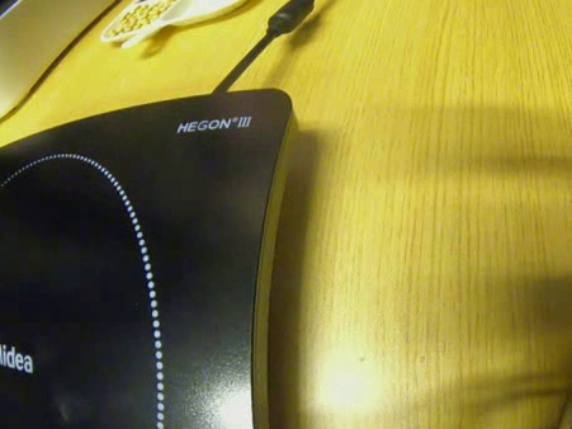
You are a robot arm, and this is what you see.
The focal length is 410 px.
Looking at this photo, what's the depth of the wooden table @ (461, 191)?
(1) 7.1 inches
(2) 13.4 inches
(1) 7.1 inches

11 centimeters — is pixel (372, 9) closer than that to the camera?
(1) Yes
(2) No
(2) No

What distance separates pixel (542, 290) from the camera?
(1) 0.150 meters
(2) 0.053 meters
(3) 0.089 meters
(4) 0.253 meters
(1) 0.150 meters

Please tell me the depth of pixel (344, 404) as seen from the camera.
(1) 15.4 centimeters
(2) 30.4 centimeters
(1) 15.4 centimeters

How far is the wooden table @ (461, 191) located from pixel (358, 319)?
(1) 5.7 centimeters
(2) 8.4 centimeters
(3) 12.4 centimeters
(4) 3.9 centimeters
(2) 8.4 centimeters

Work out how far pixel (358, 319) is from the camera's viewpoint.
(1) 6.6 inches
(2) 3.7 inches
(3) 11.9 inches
(1) 6.6 inches

